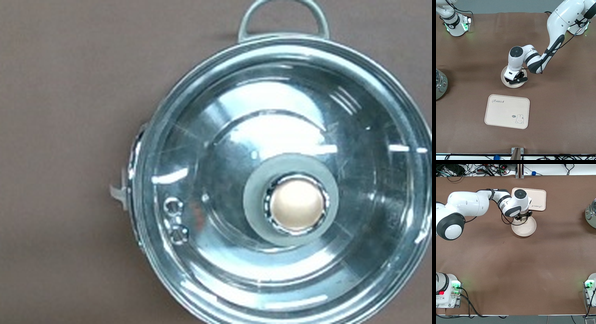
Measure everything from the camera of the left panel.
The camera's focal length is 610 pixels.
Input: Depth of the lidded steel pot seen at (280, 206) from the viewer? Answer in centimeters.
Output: 42.1
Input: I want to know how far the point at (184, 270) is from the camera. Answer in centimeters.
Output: 48.3
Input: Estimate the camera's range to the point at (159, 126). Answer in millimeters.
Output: 479
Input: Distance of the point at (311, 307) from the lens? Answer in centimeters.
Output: 50.9
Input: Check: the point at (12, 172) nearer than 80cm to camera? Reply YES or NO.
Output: YES
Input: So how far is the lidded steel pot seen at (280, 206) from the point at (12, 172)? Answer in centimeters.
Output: 30.1
